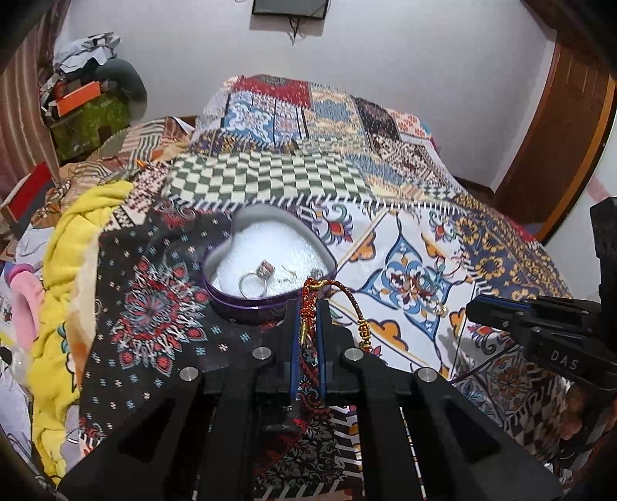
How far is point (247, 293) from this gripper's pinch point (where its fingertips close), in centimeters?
5.3

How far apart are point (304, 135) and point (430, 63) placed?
1.303 meters

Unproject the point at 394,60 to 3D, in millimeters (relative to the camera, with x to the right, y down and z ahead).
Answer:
(522, -1158, 1047)

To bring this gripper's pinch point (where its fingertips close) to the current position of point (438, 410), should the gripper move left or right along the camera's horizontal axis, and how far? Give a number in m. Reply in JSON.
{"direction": "right", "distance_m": 0.037}

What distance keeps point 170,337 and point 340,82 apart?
1529mm

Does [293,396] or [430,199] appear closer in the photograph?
[293,396]

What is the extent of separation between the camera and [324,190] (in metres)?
0.257

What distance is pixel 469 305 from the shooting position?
0.150 meters

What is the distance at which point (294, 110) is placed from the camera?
582mm

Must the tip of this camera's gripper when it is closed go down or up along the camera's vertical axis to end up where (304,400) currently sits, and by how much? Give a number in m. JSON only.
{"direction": "down", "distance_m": 0.063}

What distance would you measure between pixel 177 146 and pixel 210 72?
102.2 cm

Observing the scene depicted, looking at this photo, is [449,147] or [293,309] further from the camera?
[449,147]

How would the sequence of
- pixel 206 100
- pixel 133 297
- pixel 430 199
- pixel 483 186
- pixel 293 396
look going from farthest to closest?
pixel 483 186, pixel 206 100, pixel 430 199, pixel 133 297, pixel 293 396

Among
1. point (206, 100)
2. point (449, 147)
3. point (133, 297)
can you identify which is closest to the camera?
point (133, 297)

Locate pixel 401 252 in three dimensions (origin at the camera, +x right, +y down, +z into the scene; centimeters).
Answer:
(9.7, 0.4, 23.8)

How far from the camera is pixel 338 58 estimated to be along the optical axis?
1060mm

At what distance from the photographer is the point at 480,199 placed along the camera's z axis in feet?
5.619

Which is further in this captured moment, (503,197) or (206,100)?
(503,197)

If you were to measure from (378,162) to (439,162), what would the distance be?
369mm

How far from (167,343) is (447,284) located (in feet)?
0.902

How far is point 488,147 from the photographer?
58.23 inches

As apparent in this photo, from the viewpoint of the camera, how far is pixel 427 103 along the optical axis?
49.73 inches

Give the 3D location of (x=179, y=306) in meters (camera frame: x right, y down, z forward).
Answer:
(-0.102, 0.046, 0.162)

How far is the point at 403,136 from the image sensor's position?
659 mm

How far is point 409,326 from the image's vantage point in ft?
0.614

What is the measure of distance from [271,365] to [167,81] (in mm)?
1681

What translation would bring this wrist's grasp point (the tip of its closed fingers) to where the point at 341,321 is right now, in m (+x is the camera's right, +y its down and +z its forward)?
(0.026, 0.023, 0.049)
